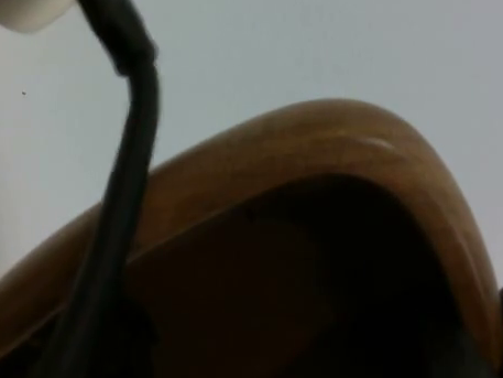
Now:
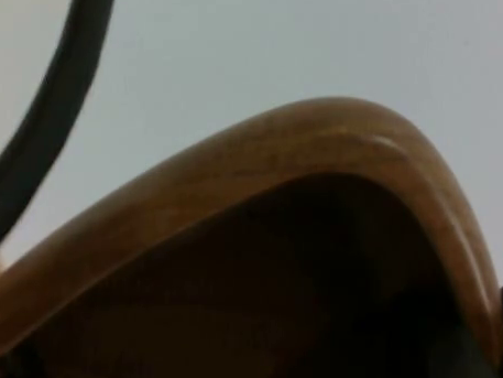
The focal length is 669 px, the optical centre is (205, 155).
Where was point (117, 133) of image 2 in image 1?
[199, 61]
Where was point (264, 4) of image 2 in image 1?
out of view
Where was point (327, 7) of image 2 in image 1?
out of view
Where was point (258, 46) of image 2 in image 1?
out of view
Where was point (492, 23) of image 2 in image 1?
out of view
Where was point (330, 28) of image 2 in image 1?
out of view
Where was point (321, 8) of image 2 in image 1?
out of view
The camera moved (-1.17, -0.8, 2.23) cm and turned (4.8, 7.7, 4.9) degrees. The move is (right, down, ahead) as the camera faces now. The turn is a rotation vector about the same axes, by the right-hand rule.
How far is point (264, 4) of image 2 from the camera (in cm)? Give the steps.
In image 1: out of view, so can't triangulate
Depth ≈ 37.0 cm
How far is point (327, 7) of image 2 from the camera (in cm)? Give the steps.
In image 1: out of view, so can't triangulate
Depth ≈ 36.2 cm
